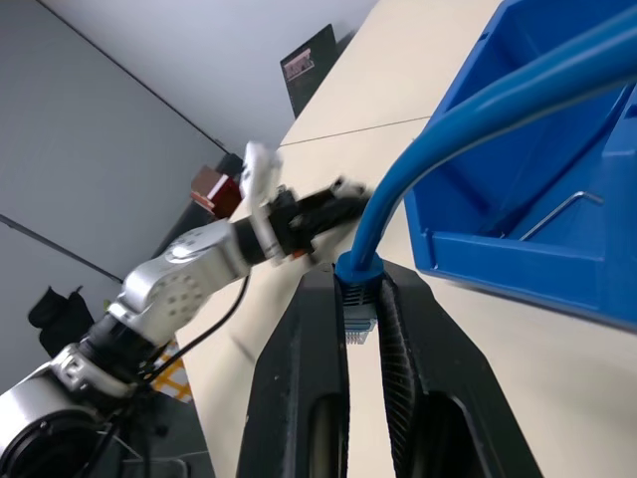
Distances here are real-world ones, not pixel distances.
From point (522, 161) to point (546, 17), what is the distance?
8.6cm

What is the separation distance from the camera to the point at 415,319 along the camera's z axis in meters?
0.070

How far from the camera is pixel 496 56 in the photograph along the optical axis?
237 millimetres

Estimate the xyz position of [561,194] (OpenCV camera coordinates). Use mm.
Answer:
(142, -25, 223)

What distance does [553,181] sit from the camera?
0.230 metres

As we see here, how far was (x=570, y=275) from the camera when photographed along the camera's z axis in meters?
0.158

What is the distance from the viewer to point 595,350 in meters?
0.175

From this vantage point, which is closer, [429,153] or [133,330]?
[429,153]

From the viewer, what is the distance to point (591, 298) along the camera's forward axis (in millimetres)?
153

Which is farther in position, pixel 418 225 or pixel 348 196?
pixel 348 196

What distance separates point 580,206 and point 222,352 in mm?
377

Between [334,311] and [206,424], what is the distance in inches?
15.01

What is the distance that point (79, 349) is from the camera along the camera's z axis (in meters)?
0.323

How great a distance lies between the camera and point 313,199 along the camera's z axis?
374mm

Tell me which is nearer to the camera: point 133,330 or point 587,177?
point 587,177

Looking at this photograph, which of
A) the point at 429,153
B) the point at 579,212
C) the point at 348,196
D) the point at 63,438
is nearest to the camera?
the point at 429,153

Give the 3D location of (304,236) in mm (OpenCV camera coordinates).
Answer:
(-9, -2, 367)

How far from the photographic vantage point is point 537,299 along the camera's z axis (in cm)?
17.5

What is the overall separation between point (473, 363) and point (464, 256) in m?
0.148

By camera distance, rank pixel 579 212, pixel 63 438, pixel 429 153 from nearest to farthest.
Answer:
pixel 429 153, pixel 579 212, pixel 63 438

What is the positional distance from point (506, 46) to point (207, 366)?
1.391 ft

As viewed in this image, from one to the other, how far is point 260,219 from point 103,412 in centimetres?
20.5

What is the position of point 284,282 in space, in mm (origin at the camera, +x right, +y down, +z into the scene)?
(-32, 47, 427)
